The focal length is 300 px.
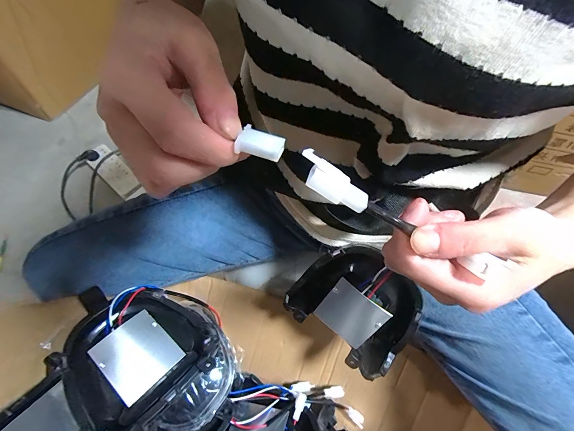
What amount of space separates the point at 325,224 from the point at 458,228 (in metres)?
0.181

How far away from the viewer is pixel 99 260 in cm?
33.3

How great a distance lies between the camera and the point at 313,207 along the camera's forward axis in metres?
0.315

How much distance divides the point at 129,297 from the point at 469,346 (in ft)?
1.244

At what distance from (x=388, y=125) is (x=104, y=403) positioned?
361 mm

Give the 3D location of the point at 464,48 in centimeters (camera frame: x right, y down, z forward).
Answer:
(7.9, -7.4, 13.3)

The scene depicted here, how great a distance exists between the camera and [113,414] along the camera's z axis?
29.0 centimetres

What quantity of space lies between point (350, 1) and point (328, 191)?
3.88 inches

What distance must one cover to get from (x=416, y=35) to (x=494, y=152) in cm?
15.8

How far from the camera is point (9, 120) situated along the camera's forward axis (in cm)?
103.4

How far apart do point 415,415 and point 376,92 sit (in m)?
0.438

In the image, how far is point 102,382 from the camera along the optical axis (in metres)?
0.300

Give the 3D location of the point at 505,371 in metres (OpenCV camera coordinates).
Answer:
(0.213, 0.151, 0.289)

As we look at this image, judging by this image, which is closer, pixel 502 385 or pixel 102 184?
pixel 502 385

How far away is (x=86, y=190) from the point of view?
945 millimetres

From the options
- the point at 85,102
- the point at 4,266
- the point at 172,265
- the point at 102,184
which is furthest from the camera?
the point at 85,102

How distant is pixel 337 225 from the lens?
31.7 centimetres

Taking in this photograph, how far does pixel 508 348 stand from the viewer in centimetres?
29.1

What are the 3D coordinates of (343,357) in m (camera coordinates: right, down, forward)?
(0.084, 0.210, 0.441)

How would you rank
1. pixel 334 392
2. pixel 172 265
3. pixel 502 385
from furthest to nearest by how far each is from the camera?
pixel 334 392
pixel 172 265
pixel 502 385

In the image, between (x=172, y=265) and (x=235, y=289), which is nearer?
(x=172, y=265)

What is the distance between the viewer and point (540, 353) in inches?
10.97

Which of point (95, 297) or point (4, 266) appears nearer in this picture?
point (95, 297)
